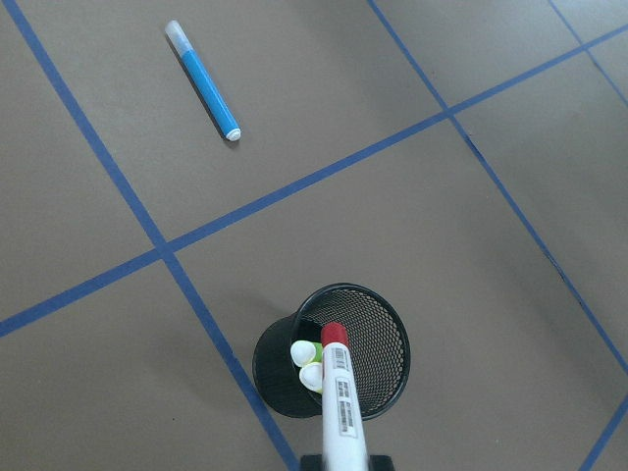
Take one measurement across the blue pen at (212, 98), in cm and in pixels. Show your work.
Actual size ≈ 13.5 cm
Edge pixels: (169, 23), (236, 139)
Apparent size = √((236 − 169)² + (139 − 23)²) = 134 px
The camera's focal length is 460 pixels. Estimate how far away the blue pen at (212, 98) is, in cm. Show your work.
Distance = focal length × actual size ÷ apparent size = 460 × 13.5 ÷ 134 = 46.3 cm
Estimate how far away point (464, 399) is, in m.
0.436
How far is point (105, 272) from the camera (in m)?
0.348
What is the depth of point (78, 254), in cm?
34.5
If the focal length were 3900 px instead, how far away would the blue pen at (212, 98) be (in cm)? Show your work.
Distance = focal length × actual size ÷ apparent size = 3900 × 13.5 ÷ 134 = 392.9 cm
